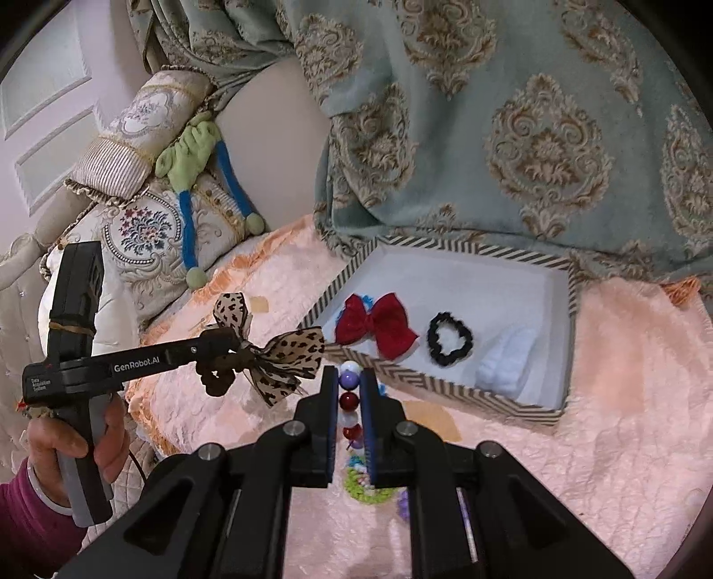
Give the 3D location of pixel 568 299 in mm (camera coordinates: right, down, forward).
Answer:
(280, -7, 256)

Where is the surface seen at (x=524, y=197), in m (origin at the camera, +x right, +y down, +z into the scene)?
(0.269, -0.159, 0.321)

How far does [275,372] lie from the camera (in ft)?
0.723

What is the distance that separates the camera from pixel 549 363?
0.232 metres

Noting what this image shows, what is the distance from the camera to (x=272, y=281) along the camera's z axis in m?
0.540

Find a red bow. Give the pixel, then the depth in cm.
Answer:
(377, 325), 33.7 cm

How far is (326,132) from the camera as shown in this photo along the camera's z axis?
1.749 ft

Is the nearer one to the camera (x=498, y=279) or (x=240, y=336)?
(x=240, y=336)

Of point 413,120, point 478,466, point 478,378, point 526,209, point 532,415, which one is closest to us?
point 478,466

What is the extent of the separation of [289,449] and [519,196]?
429 mm

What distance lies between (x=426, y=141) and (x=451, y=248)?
0.596ft

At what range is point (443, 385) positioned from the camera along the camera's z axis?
0.241 m

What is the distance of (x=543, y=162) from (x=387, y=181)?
286 mm

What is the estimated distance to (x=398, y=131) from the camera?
42.6 cm

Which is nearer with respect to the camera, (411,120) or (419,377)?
(419,377)

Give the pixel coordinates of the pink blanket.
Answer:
[579,446]

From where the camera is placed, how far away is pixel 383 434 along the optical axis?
0.079 meters

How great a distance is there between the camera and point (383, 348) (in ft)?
1.036

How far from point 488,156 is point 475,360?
1.007 ft
